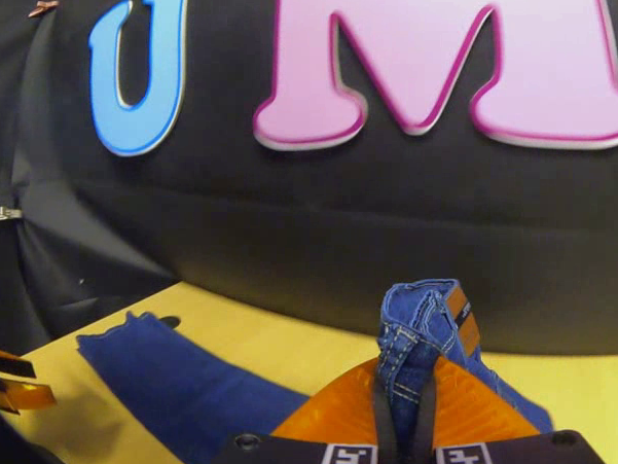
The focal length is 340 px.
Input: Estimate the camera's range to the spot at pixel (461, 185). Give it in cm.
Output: 27.4 centimetres
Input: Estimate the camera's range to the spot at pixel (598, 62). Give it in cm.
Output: 16.2 centimetres
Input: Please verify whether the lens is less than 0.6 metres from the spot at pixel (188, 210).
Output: yep
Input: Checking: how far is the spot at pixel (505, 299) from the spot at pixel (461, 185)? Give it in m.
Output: 0.168 metres
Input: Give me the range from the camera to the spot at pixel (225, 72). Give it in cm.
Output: 32.1 centimetres
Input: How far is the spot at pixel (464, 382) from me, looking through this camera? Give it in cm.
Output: 9.9 centimetres
